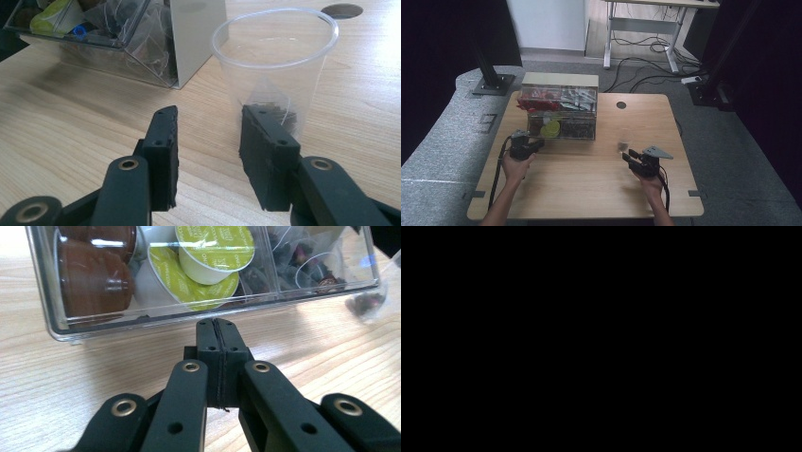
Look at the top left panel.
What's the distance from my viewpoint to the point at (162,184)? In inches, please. 3.1 in
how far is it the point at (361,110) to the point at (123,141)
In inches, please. 8.4 in
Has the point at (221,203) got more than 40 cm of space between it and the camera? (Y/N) N
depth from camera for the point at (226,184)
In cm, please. 17.8 cm
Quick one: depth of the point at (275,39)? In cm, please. 17.5 cm
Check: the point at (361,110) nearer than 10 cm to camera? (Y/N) N
